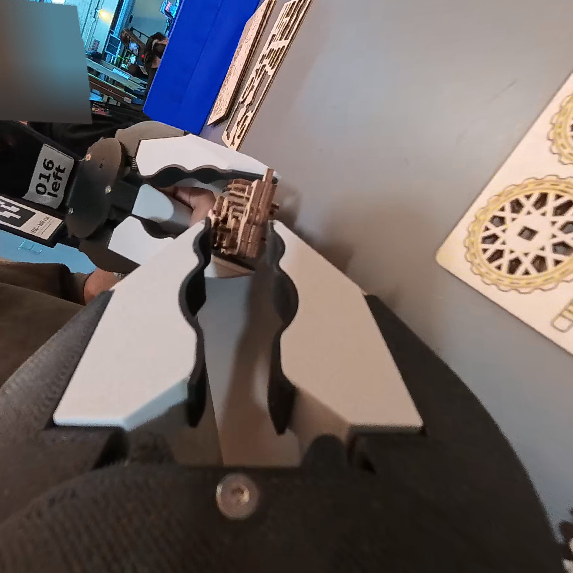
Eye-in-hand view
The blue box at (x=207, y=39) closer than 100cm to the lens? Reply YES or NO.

YES

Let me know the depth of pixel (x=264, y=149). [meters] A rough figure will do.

I'd estimate 0.30m.

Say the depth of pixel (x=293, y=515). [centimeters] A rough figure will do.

Maybe 5cm.

